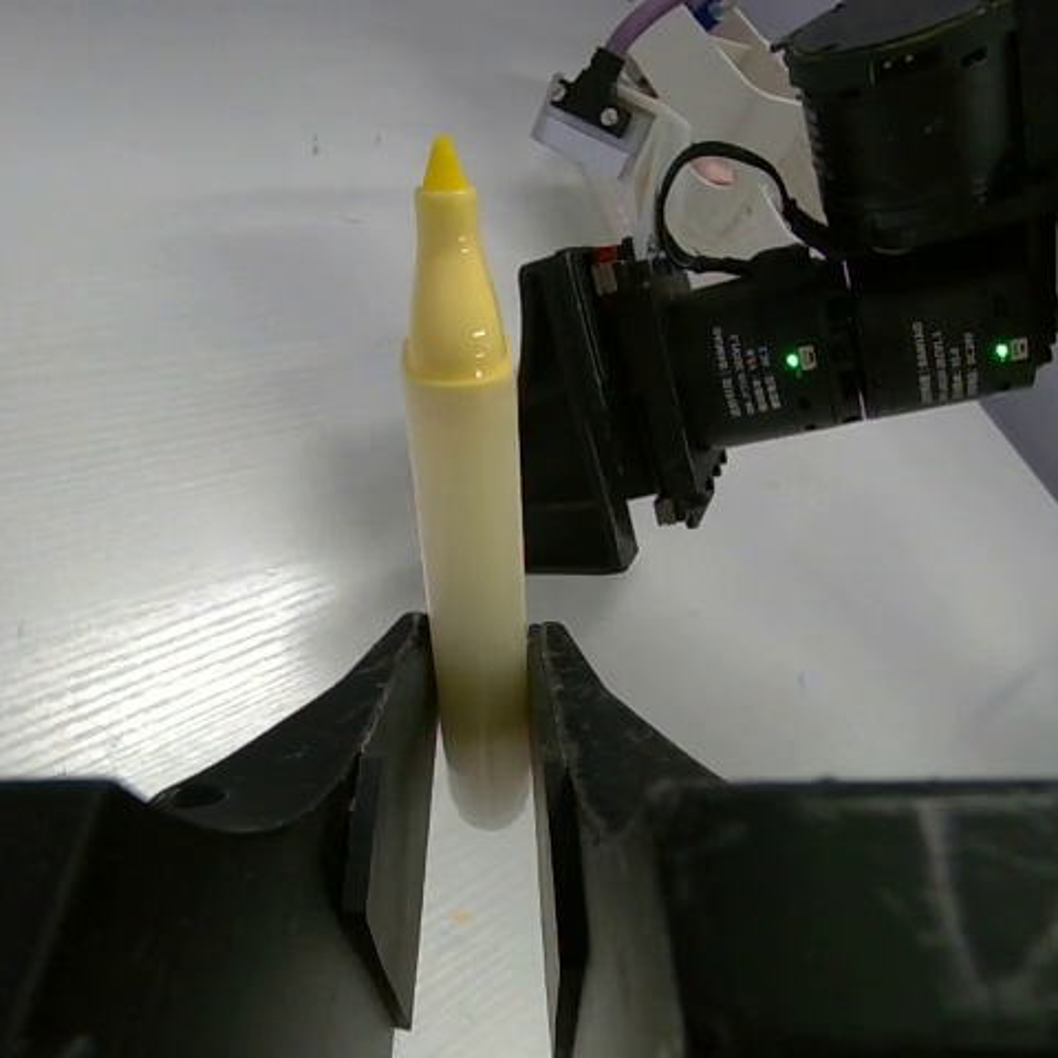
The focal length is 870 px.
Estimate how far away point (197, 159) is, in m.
0.410
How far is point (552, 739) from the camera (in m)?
0.093
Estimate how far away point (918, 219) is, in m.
0.229
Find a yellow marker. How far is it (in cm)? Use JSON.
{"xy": [459, 380], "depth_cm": 10.4}
